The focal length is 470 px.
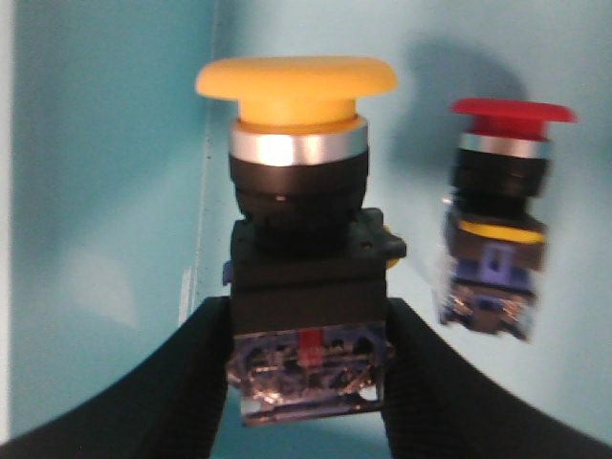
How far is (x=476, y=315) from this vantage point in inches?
6.33

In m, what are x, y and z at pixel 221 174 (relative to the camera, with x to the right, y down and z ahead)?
(-0.036, -0.020, 0.210)

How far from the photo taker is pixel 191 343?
3.50 inches

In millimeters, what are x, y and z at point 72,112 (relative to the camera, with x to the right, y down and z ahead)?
(-65, -30, 134)

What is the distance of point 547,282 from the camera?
18.8cm

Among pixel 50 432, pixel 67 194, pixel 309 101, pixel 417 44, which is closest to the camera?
pixel 50 432

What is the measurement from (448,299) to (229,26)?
14.0 cm

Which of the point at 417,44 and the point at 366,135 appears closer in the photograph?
the point at 366,135

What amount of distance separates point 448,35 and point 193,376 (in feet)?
0.514

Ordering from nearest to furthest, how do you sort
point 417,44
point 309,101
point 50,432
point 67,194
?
point 50,432
point 309,101
point 67,194
point 417,44

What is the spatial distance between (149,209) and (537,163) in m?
0.136

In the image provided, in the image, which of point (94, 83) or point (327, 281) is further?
point (94, 83)

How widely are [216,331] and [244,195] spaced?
2.9cm

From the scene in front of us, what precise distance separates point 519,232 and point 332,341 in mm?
83

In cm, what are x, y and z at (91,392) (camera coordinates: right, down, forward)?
(-7.4, 6.1, 16.6)

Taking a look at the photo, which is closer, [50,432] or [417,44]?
[50,432]

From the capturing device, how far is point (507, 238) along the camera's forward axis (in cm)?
15.1

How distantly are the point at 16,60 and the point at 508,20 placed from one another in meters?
0.161

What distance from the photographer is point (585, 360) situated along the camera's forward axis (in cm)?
18.9

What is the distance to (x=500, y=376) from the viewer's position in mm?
198

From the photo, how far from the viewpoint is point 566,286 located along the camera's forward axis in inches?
7.33

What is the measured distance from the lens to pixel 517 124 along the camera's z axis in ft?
0.491

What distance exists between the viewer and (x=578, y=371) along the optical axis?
0.625 feet
